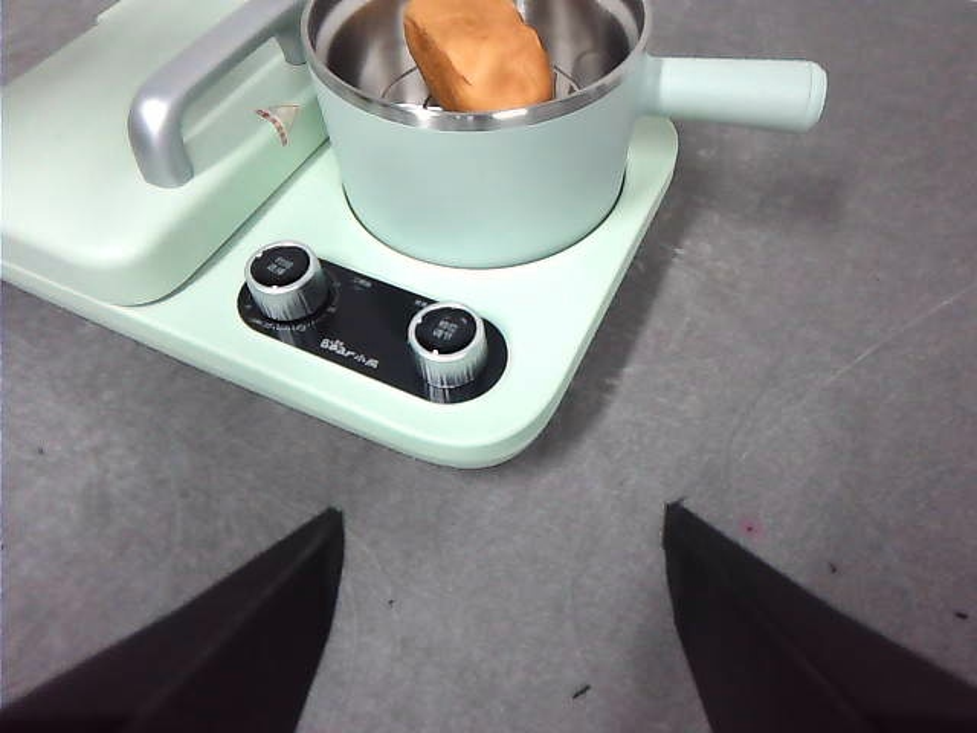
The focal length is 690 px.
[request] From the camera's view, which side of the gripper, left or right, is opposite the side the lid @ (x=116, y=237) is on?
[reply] right
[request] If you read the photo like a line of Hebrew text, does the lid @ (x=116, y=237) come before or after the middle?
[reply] after
